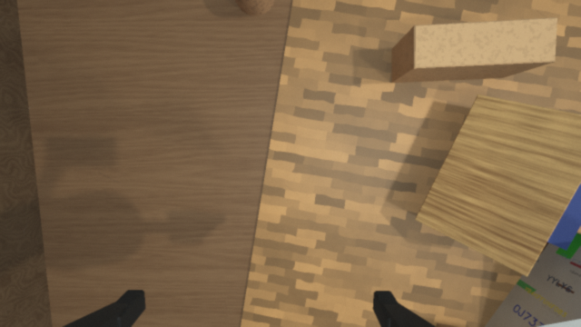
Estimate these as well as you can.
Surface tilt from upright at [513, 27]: 90°
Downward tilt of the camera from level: 84°
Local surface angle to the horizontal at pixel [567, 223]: 0°
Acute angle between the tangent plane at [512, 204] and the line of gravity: 54°
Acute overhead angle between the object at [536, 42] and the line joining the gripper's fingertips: 2°
